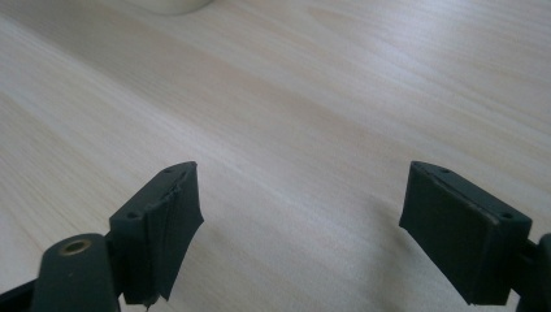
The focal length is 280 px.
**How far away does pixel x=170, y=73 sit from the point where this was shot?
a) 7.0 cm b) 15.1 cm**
b) 15.1 cm

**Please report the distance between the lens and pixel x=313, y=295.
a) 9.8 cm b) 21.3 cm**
a) 9.8 cm

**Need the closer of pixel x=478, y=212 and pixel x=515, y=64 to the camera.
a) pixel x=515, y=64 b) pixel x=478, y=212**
b) pixel x=478, y=212

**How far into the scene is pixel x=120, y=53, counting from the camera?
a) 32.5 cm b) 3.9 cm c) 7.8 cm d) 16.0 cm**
d) 16.0 cm

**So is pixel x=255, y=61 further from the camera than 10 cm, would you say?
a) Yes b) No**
a) Yes

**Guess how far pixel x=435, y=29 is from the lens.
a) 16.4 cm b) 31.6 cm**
a) 16.4 cm

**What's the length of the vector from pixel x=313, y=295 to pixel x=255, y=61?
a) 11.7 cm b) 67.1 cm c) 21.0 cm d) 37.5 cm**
a) 11.7 cm

